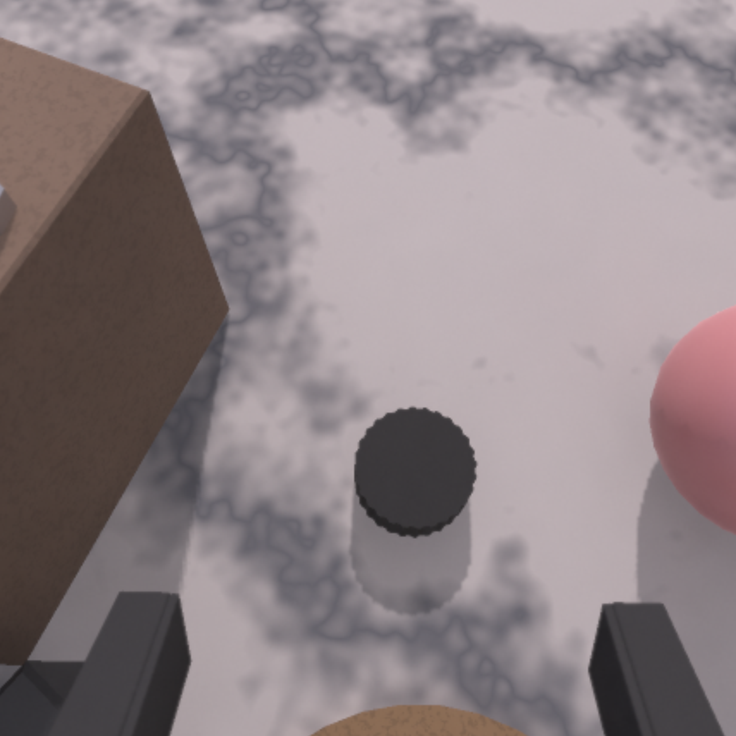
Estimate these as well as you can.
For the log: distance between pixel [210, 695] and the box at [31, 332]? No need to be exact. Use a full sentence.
distance from pixel [210, 695] to the box at [31, 332] is roughly 10 cm
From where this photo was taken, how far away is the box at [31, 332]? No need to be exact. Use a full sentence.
From where the picture was taken, the box at [31, 332] is about 12 cm away.
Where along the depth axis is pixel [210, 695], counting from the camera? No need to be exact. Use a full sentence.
The distance between the lens and pixel [210, 695] is 17 cm.
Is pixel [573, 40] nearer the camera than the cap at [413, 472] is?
No.
